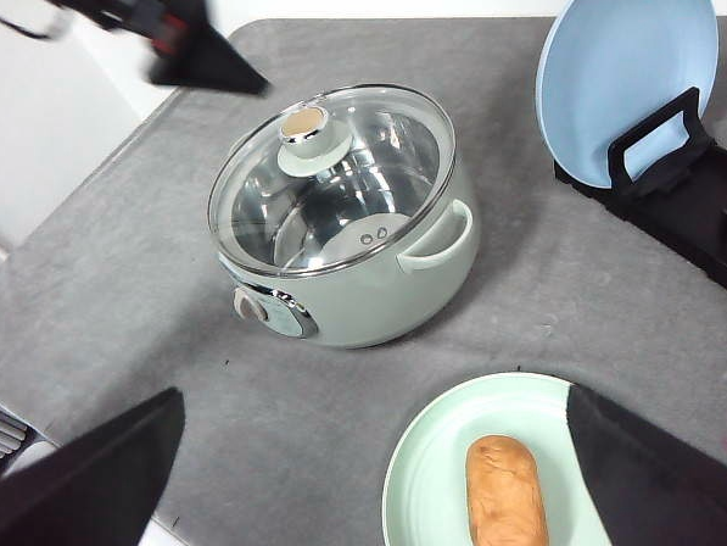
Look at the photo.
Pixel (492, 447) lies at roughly 39.2cm from the camera.
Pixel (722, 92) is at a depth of 58.7cm.
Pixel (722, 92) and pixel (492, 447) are 47.7cm apart.
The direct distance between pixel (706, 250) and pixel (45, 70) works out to 151.2cm.
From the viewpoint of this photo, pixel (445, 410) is 45.5cm away.
